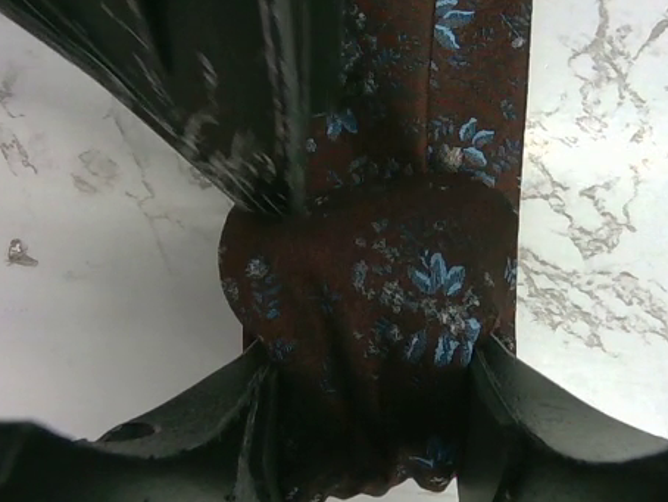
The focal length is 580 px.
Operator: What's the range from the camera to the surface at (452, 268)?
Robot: 12.2 centimetres, roughly.
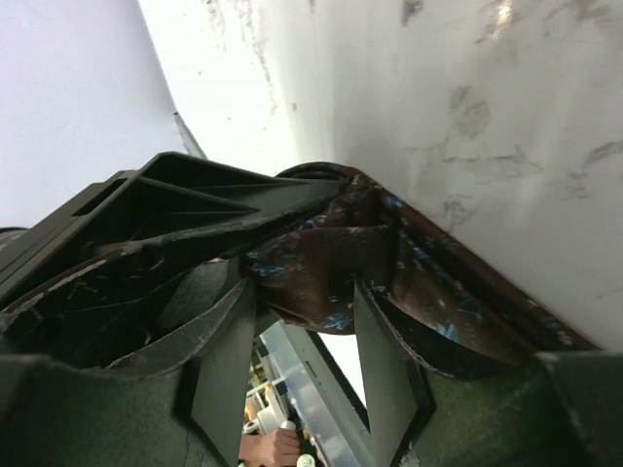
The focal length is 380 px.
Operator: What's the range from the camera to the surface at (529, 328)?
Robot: 10.1 centimetres, roughly.
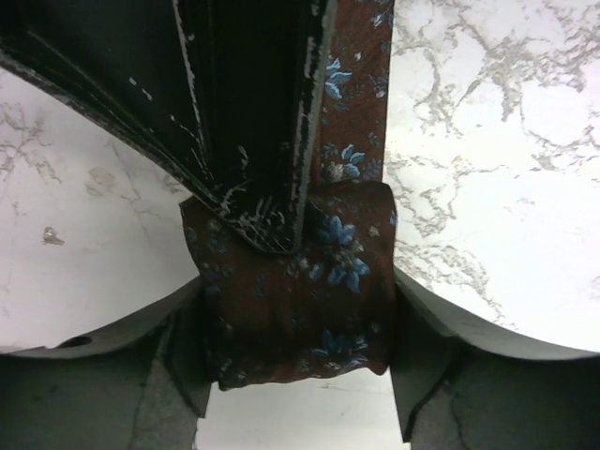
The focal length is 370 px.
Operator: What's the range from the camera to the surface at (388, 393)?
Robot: 16.8 centimetres, roughly.
